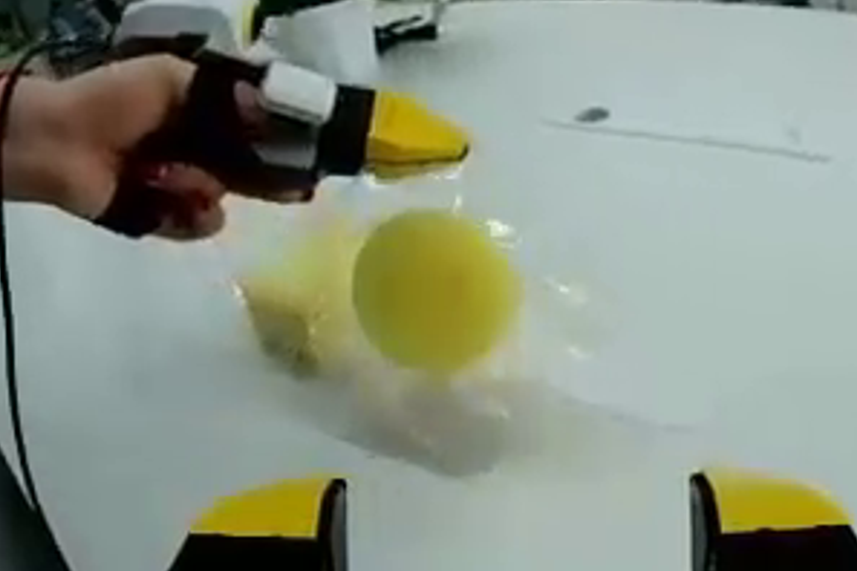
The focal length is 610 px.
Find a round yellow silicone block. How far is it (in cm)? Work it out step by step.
Position in the image: (434, 284)
Edge pixels: (382, 223), (482, 357)
Size in the image = √((482 − 382)² + (357 − 223)²) = 167 px
Real size ≈ 7.7 cm
Distance from the camera = focal length × real size / size in the image = 610 × 7.7 / 167 = 28.1 cm
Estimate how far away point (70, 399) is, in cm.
34.3
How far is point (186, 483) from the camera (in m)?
0.281
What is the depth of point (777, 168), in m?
0.493
